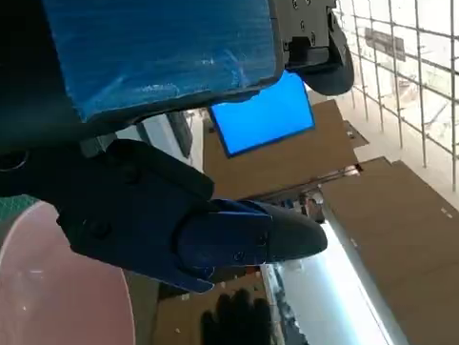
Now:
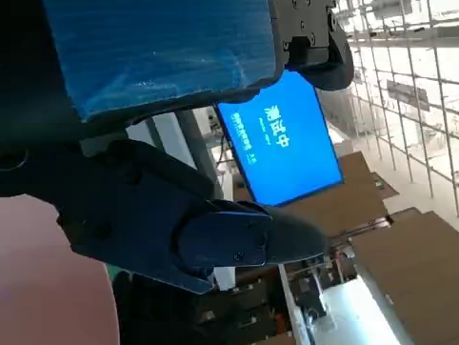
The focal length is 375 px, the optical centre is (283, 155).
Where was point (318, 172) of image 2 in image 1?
[290, 117]
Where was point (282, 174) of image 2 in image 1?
[253, 119]
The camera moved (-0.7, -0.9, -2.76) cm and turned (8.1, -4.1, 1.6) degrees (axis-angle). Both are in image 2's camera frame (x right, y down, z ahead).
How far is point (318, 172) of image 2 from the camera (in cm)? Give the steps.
Same point in image 1: (290, 117)
Lens distortion: small
Corrected for the turn = (290, 117) rotated by (-8.1, 4.1, -1.6) degrees = (317, 170)
Disparity in y = 170 - 172 = -2 px, too small to triangulate
Depth ~ 143.2 cm
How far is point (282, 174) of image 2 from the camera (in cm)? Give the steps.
Same point in image 1: (253, 119)
Lens distortion: small
Corrected for the turn = (253, 119) rotated by (-8.1, 4.1, -1.6) degrees = (280, 173)
Disparity in x = 280 - 282 = -2 px, too small to triangulate
Depth ~ 140.5 cm
